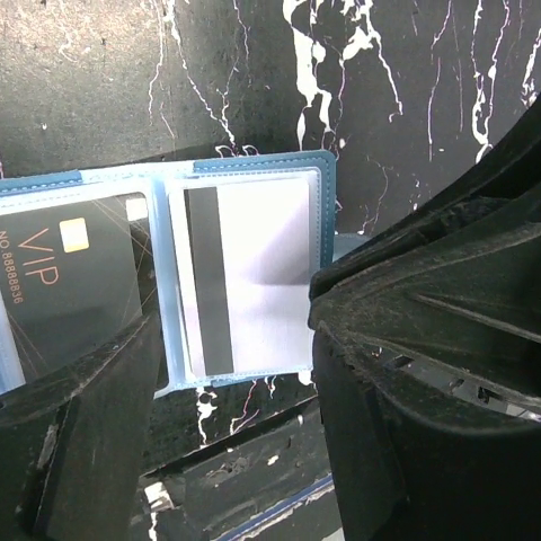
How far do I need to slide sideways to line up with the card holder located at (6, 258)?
Left: 7.3 cm
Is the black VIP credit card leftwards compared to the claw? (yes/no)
Yes
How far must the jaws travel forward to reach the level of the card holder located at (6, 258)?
Approx. 1.1 cm
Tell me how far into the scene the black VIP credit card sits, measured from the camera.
Approx. 15.0 cm
